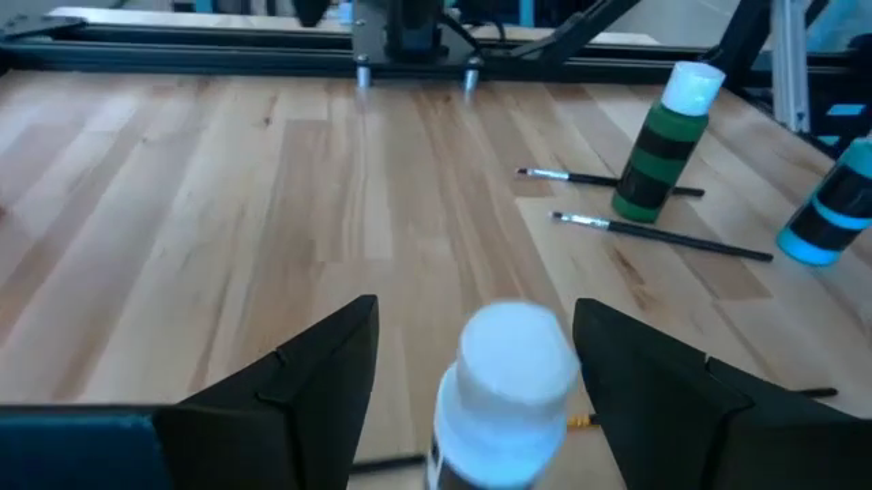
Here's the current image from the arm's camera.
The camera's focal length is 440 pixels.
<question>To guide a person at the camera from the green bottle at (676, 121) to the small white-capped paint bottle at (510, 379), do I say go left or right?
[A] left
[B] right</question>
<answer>[A] left</answer>
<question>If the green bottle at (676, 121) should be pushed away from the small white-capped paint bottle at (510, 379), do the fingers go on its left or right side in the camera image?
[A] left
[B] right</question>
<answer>[A] left</answer>
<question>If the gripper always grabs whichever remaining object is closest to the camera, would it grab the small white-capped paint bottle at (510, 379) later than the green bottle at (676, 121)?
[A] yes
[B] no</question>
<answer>[B] no</answer>
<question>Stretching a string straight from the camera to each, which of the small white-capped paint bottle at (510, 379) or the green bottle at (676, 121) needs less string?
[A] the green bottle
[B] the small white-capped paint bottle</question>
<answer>[B] the small white-capped paint bottle</answer>
